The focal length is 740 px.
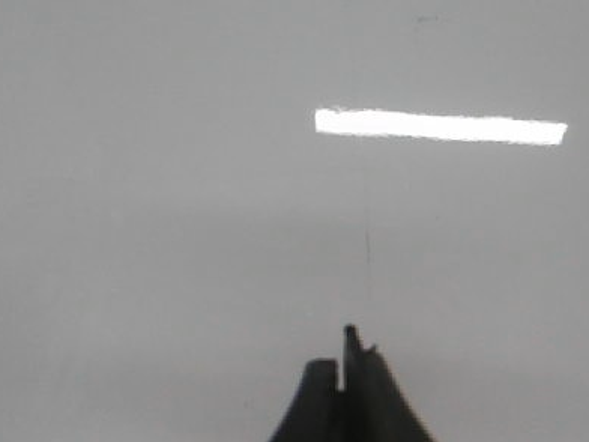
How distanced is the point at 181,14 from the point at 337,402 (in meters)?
0.253

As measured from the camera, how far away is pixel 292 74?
1.028ft

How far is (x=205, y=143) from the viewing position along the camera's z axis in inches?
12.55

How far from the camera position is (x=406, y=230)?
1.020ft

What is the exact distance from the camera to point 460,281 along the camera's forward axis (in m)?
0.309

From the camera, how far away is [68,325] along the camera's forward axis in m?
0.329

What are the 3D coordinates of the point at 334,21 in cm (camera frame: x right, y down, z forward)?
(1.7, -8.4, 31.0)

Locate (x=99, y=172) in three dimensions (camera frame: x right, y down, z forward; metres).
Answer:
(-0.084, -0.021, 0.324)

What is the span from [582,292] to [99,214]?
0.680ft

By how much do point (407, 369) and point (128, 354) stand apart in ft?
0.397

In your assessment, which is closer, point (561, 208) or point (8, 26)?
point (561, 208)

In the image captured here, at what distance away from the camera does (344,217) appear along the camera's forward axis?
313mm

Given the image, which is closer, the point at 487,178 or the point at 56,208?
the point at 487,178

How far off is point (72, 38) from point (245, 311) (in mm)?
138

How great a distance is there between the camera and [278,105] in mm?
315

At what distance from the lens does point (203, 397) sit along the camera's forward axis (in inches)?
12.79

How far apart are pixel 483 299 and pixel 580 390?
0.055m

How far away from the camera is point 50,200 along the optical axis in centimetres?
32.7

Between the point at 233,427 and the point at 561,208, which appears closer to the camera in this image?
the point at 561,208

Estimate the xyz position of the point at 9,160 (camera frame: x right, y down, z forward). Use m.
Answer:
(-0.123, -0.026, 0.328)

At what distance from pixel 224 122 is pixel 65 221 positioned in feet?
0.267
